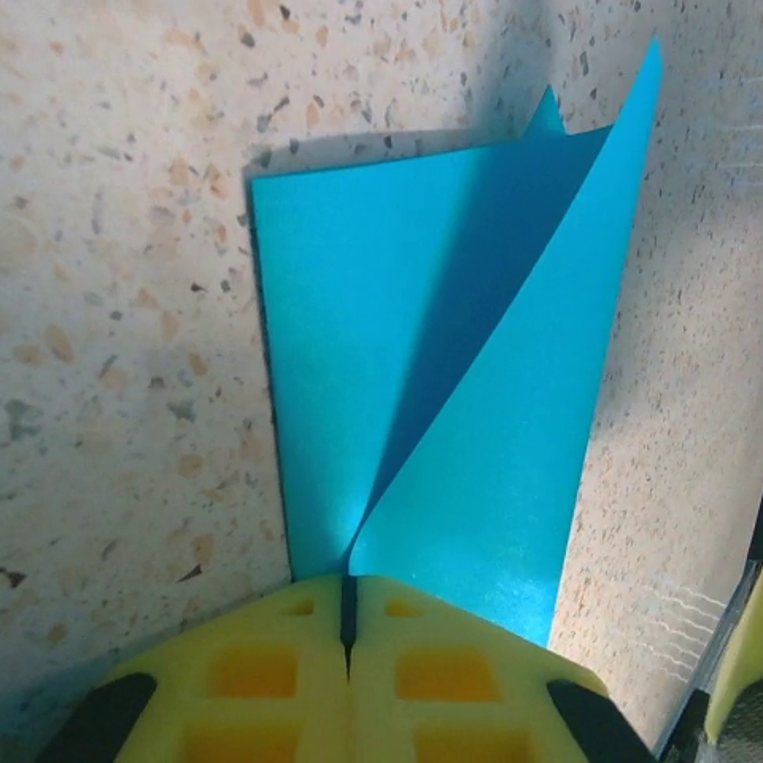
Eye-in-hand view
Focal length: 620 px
Which direction and how far sideways to align the fingertips with the paper at pixel (439, 286) in inches?
Answer:
0.5 inches to the right
Point the gripper at the paper at pixel (439, 286): going by the camera picture, up or down?
Answer:
up
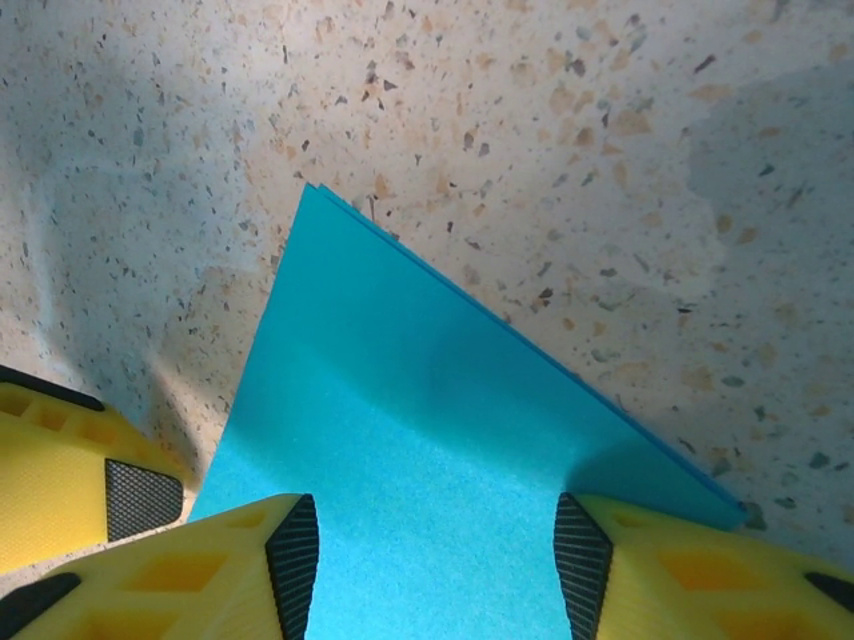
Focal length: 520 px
Which direction and how far sideways to align the fingertips with the paper at pixel (390, 400) in inches?
Answer:
0.4 inches to the left
Point the gripper at the paper at pixel (390, 400): going by the camera picture, up or down?
Answer:
up
